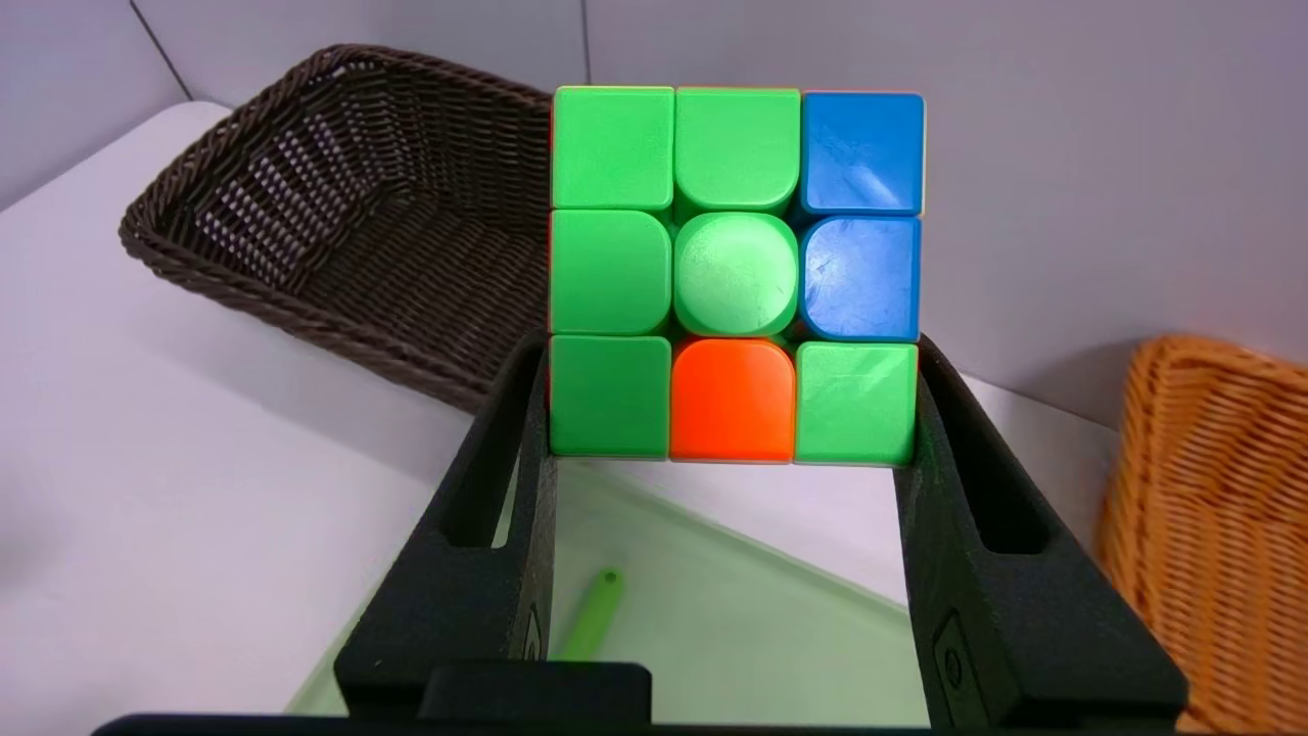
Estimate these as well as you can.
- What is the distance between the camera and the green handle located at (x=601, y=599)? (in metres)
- 0.317 m
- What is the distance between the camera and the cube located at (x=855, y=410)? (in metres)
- 0.107 m
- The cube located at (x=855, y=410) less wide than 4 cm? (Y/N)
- Y
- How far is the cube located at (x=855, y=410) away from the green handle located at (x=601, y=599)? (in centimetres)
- 24.1 cm
